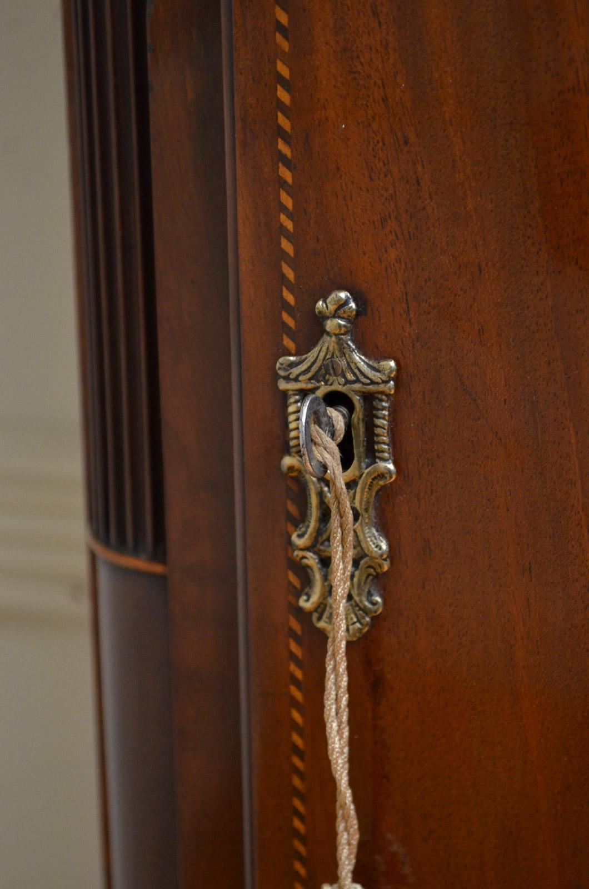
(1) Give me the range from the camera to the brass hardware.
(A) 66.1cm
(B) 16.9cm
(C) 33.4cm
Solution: C
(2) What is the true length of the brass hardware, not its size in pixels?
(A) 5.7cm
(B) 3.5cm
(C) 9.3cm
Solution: C
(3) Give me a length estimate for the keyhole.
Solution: 2.1cm
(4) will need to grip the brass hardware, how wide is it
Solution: 2.9cm
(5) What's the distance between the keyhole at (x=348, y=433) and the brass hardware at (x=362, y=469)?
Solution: 1.1cm
